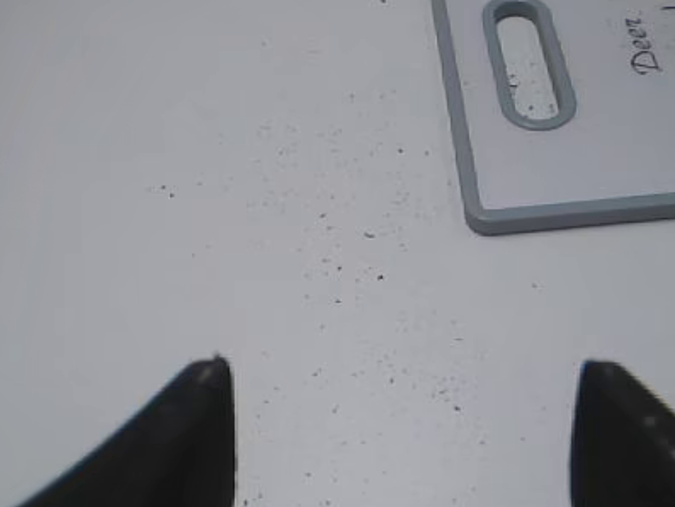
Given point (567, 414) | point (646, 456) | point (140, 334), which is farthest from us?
point (140, 334)

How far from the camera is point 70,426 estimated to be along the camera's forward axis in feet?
1.214

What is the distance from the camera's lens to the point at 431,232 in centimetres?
40.5

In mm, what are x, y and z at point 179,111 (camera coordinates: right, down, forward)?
(-89, -80, 472)

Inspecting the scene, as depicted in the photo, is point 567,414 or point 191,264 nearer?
point 567,414

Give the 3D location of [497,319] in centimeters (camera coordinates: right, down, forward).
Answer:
(7.2, 2.9, 37.4)

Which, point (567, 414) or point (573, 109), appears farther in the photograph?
point (573, 109)

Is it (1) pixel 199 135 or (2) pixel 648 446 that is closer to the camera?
(2) pixel 648 446

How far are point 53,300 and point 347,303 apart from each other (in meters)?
0.140

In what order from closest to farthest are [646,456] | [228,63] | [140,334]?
[646,456] → [140,334] → [228,63]

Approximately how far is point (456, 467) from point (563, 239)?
124 millimetres

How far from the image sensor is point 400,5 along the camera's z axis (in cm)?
50.5

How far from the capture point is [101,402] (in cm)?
37.4

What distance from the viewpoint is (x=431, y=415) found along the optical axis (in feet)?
1.156

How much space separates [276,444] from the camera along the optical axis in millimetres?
354

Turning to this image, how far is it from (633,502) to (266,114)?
0.389 meters

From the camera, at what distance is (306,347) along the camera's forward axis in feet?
1.239

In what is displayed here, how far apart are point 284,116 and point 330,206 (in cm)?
7.1

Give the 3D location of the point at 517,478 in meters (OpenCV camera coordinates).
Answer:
(0.071, 0.089, 0.333)

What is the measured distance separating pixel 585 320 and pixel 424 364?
2.95 inches

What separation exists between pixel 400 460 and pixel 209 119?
0.222 meters

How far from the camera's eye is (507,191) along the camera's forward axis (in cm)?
40.5

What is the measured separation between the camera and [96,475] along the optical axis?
0.088 meters
